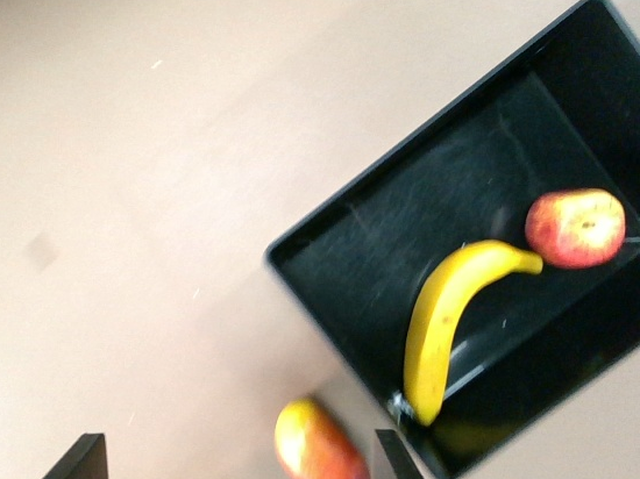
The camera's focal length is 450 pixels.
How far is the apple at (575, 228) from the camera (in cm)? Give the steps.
True size ≈ 6.9 cm
Edge pixels: (575, 190), (575, 269)
Size in the image = 269 - 190 = 79 px
Depth = focal length · true size / size in the image = 450 · 6.9 / 79 = 39.3 cm
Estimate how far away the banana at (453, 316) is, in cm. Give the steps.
True size ≈ 16.8 cm
Edge pixels: (403, 386), (506, 243)
Size in the image = √((506 - 403)² + (386 - 243)²) = 176 px
Depth = focal length · true size / size in the image = 450 · 16.8 / 176 = 43.0 cm
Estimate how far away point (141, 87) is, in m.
0.44
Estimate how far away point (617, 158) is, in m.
0.41
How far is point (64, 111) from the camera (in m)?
0.44
